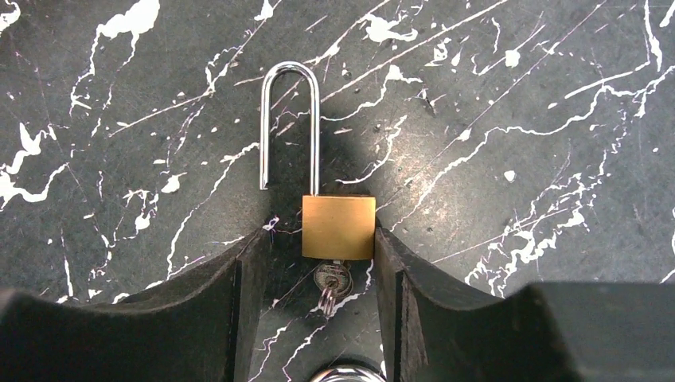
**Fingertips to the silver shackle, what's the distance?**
71 millimeters

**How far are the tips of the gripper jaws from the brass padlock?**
14 millimeters

